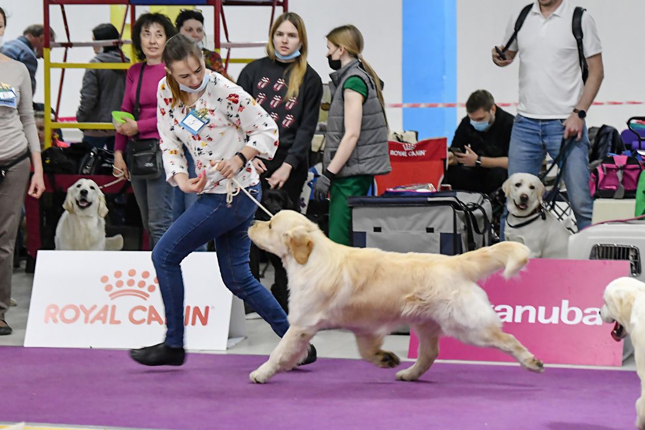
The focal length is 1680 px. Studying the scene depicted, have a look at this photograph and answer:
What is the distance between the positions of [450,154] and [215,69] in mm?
3884

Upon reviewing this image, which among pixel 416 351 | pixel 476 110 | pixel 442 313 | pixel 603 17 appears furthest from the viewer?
pixel 603 17

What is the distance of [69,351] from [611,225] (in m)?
2.81

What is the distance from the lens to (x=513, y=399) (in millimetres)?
6539

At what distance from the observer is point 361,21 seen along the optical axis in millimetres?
21355

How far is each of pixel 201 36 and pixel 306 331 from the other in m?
5.80

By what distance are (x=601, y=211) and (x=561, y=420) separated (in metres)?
5.85

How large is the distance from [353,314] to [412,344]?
1245mm

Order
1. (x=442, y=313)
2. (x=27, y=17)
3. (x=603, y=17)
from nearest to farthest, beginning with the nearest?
(x=442, y=313)
(x=603, y=17)
(x=27, y=17)

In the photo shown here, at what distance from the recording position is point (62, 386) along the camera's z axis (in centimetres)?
709

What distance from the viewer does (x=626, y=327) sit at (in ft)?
18.7

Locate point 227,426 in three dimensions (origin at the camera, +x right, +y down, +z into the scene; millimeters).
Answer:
(-332, 735, 5840)

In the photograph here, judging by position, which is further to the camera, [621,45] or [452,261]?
[621,45]

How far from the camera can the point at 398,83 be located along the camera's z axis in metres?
21.2

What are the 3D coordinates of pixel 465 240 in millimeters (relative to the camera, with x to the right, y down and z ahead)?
(821, 149, 9630)

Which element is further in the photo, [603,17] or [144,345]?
[603,17]

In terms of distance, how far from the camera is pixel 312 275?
6.90 metres

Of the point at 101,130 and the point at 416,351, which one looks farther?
the point at 101,130

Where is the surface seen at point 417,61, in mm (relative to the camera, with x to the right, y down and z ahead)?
(1179, -1911, 20891)

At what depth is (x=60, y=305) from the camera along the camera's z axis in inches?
354

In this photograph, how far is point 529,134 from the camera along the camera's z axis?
32.7ft

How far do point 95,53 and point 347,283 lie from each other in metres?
8.38

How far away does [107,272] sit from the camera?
29.6 ft
